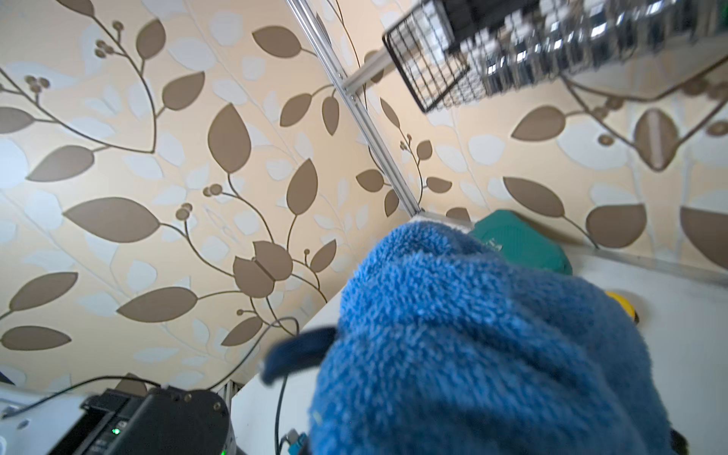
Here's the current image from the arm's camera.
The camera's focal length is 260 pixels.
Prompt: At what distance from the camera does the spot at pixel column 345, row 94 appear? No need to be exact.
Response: ~732 millimetres

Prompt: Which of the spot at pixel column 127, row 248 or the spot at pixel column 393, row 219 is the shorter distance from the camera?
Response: the spot at pixel column 127, row 248

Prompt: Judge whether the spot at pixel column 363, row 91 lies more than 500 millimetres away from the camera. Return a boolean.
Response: true

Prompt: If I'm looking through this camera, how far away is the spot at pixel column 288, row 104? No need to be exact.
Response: ~695 millimetres

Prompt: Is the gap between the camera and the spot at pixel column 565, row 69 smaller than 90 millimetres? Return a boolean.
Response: false

